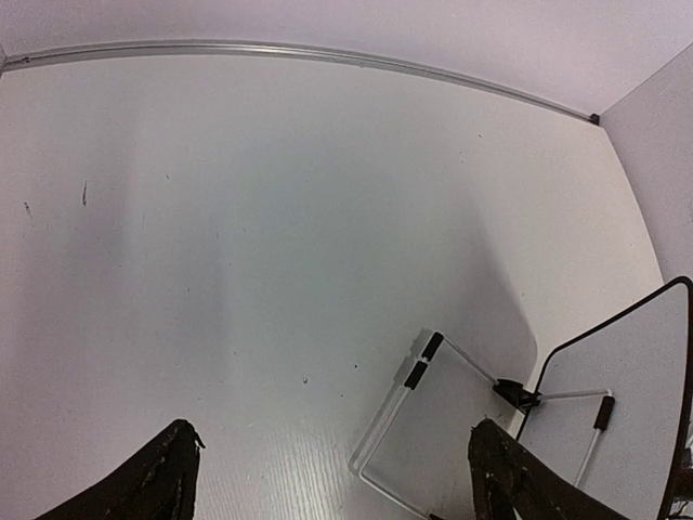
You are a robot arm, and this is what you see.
Query: Where along the depth axis is the spot at (508, 451), counting from the camera, in cm? Spell it out.
Result: Seven centimetres.
Query: Can you tell if the spot at (169, 421) is more than 10 centimetres away from the camera? Write 1 for yes and 0 for no.
Result: 1
Query: please estimate depth for the spot at (518, 399)
(Unit: cm) Spell it out.
Result: Thirty-four centimetres.
Query: Range to the spot at (455, 296), in cm? Spell it out.
Result: Thirty-seven centimetres.
Query: Which is nearest the camera out of the spot at (267, 402) and the spot at (250, 40)?
Result: The spot at (267, 402).
